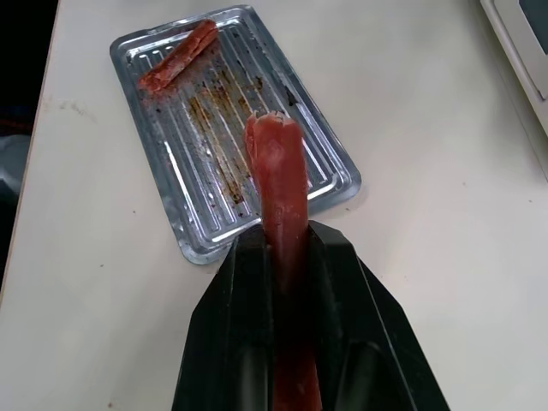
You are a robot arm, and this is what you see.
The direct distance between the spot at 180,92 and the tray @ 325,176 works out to 14.4 centimeters.
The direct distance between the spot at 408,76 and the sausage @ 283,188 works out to 26.6 centimeters.
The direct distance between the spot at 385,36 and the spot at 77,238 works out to 31.8 centimeters.
